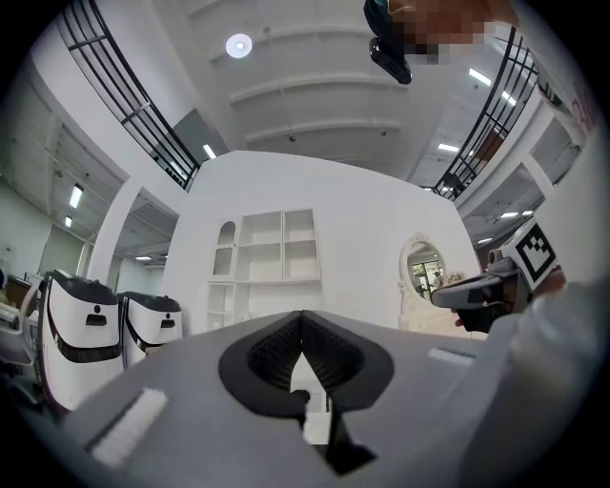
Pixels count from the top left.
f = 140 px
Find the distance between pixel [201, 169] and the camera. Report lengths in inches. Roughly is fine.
95 in.
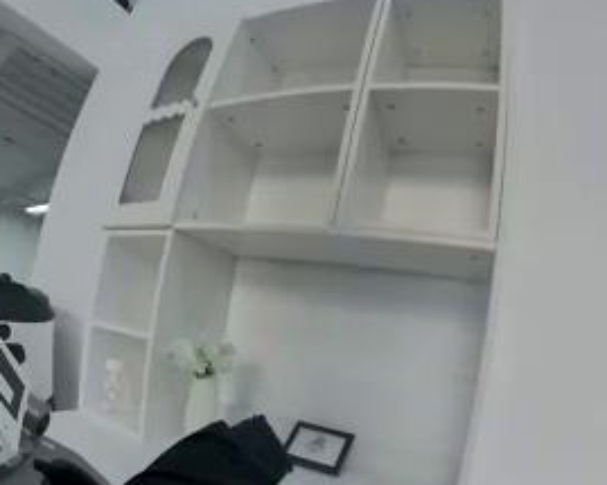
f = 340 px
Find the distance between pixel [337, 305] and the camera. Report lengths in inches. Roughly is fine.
33 in.
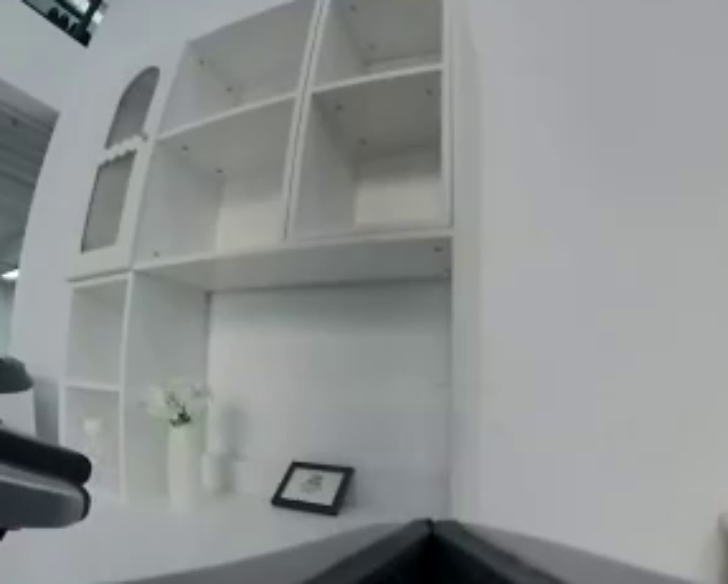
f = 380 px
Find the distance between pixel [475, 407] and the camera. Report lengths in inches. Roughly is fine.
27 in.
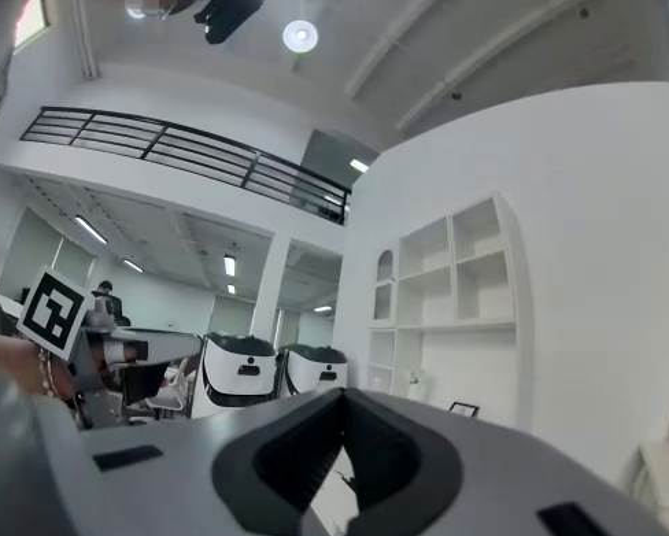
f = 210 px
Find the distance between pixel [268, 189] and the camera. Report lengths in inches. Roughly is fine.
116 in.
